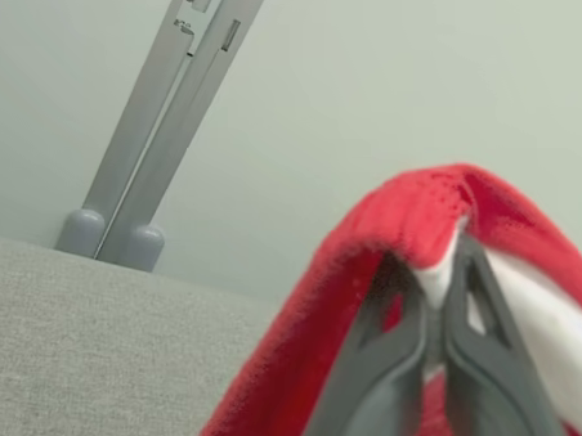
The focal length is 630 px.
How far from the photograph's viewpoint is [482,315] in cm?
8.4

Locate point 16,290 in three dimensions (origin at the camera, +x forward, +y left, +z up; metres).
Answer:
(0.392, 0.154, -0.041)

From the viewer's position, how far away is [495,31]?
0.715 metres

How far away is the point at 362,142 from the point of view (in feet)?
2.490

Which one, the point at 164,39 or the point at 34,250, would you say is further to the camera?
the point at 164,39

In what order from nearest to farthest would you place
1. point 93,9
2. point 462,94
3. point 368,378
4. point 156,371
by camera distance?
point 368,378 → point 156,371 → point 93,9 → point 462,94

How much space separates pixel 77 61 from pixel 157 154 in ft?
0.406

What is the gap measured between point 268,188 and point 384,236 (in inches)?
26.98

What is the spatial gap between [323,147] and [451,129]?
16.4cm

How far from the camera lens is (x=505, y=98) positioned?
0.762 m

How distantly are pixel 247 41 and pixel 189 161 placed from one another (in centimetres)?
15.1

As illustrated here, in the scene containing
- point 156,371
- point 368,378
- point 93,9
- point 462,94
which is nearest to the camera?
point 368,378

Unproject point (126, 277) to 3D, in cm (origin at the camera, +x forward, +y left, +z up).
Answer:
(45.7, 10.9, -4.0)

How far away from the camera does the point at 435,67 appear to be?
72.5cm

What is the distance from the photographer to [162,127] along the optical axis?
2.345 ft

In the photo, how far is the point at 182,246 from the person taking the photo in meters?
0.790

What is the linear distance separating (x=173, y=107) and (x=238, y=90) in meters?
0.071

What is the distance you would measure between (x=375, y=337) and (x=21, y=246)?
400 millimetres

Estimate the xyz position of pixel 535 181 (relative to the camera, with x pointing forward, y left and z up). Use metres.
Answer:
(0.829, -0.337, 0.051)

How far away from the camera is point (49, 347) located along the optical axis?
1.173 feet

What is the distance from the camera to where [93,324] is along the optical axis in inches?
15.38

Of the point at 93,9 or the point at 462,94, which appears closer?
the point at 93,9

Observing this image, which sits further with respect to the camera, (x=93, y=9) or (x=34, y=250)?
(x=93, y=9)
